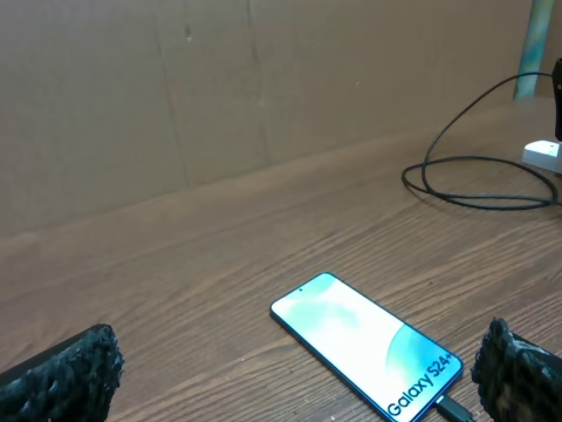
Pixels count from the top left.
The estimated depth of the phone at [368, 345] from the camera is 297 millimeters.
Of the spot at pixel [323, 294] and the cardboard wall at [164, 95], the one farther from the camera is the cardboard wall at [164, 95].
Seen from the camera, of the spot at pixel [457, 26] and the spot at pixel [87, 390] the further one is the spot at pixel [457, 26].
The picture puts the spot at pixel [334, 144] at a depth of 731 millimeters.
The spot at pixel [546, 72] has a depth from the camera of 896 millimeters.
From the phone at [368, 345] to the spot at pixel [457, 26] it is 729 millimeters.
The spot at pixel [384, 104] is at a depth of 745 millimeters.
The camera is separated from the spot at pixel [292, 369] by 296 millimeters.
